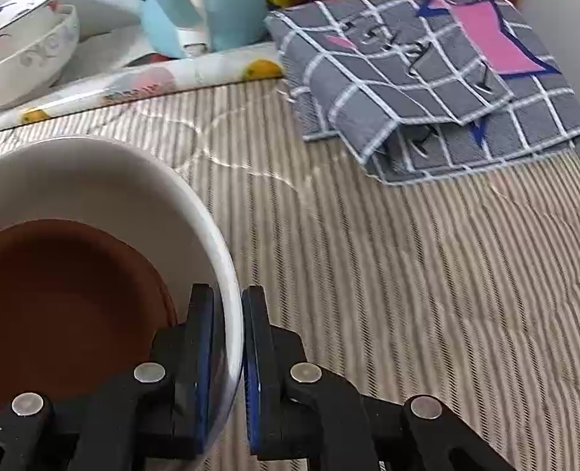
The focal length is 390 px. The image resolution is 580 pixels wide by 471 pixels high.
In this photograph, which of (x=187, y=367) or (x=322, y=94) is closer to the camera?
(x=187, y=367)

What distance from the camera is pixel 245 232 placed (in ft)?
0.884

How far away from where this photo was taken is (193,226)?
108 mm

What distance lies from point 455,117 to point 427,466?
0.278 m

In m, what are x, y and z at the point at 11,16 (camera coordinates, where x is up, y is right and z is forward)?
(0.296, -0.371, 0.367)

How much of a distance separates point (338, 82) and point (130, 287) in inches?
8.22

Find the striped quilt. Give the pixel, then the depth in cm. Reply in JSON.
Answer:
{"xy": [410, 272], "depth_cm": 24.9}

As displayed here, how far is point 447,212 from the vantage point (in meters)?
0.272

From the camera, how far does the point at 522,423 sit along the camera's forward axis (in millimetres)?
191

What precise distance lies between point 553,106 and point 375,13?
181 mm

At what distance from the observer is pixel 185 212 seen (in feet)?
0.355

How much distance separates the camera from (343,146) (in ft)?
1.014

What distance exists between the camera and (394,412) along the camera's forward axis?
0.075 meters

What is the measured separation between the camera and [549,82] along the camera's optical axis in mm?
281

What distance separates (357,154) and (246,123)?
0.399 ft

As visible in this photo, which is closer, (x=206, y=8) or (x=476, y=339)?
(x=476, y=339)

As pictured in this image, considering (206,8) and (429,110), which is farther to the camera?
(206,8)

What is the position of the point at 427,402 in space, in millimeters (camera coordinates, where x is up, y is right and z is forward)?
(-35, 29, 73)

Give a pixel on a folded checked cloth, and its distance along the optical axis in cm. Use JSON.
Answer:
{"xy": [429, 82], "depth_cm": 29.3}
